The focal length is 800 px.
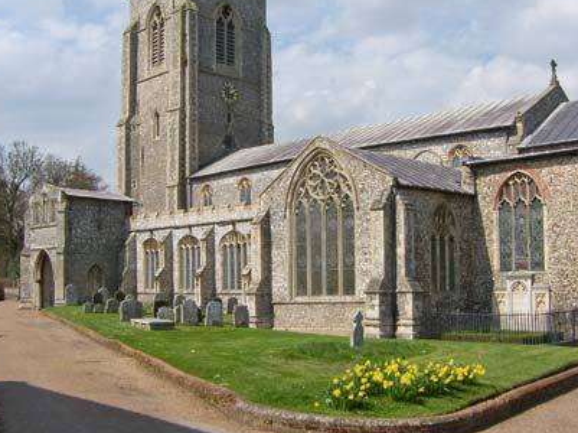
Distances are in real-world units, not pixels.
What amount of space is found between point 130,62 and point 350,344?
134ft

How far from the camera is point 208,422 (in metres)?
13.1

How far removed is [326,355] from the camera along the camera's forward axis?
18.5 metres

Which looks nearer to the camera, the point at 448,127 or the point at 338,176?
the point at 338,176

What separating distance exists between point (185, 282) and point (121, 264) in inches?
222

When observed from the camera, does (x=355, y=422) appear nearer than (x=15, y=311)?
Yes

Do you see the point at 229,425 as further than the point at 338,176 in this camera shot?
No

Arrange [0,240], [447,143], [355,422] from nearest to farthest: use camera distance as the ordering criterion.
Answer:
[355,422] < [447,143] < [0,240]

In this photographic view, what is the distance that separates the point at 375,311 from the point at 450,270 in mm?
4077

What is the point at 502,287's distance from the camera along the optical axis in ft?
92.0

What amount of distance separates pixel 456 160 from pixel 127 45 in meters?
29.7

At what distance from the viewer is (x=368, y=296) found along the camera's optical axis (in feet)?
83.4

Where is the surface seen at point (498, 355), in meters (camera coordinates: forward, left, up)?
(18.88, -4.88, -3.25)

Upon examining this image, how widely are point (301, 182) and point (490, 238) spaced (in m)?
7.00

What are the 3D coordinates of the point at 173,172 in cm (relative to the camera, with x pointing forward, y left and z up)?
(5051, 731, 279)

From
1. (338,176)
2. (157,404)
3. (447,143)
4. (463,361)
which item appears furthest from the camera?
(447,143)

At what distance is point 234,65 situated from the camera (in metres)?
54.9

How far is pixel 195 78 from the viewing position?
5188 cm

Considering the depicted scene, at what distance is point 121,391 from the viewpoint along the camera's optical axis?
15637 millimetres

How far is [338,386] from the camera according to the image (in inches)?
524

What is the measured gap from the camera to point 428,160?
122 ft

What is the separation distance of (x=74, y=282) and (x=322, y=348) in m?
26.7

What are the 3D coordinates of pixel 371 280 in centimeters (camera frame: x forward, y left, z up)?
(2567, -262, -204)
